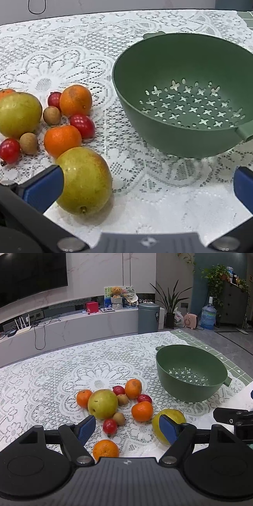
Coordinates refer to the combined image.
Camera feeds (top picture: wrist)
In this photo, does the empty green colander at (x=194, y=94) lie less than 69 cm from the point the shot was taken from? -> Yes.
How far is the empty green colander at (x=194, y=94) to point (x=131, y=88)? -> 10.2 cm.
Is point (x=60, y=52) farther from the camera than point (x=184, y=75)? -> Yes.
